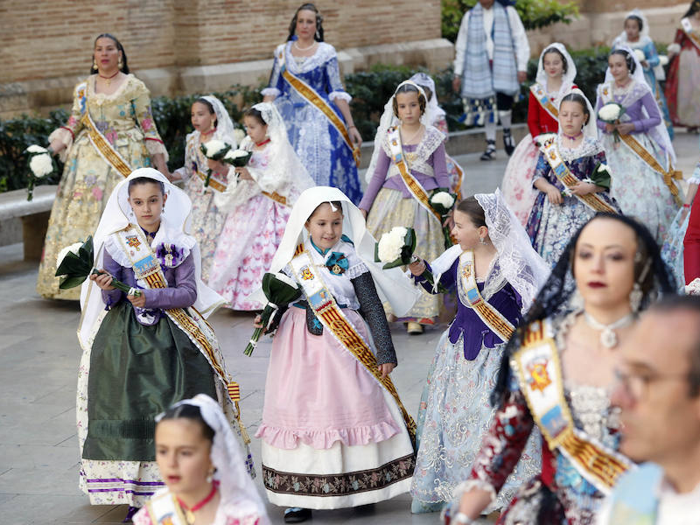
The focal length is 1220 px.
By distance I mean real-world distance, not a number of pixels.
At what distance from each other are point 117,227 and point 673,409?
3.65 m

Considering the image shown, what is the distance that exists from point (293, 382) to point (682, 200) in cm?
625

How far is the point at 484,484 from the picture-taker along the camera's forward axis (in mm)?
3183

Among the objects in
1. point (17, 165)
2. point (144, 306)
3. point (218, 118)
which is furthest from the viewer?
point (17, 165)

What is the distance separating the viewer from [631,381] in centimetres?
230

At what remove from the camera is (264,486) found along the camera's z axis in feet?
18.2

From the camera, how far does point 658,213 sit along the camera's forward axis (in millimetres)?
9908

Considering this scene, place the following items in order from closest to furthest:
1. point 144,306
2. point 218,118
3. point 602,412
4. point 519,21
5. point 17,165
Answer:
point 602,412
point 144,306
point 218,118
point 17,165
point 519,21

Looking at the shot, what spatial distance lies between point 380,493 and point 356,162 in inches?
243

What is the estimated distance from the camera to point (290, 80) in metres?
10.9

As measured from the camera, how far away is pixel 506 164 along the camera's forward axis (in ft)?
51.4

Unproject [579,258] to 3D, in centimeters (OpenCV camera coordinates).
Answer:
(60, -1, 316)

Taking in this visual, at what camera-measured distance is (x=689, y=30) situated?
692 inches

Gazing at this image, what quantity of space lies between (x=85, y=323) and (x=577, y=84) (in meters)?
14.0

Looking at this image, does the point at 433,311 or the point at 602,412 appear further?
the point at 433,311

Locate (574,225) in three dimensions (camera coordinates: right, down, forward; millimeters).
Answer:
(1501, -249, 8139)

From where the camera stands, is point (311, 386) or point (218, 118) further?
point (218, 118)

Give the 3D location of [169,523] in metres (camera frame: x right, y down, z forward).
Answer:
(-0.50, 0.72, 3.39)

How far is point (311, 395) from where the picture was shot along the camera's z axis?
535cm

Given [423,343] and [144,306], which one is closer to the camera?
[144,306]

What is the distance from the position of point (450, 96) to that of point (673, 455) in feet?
49.8

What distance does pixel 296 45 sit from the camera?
10944 mm

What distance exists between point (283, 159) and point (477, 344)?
4.19 metres
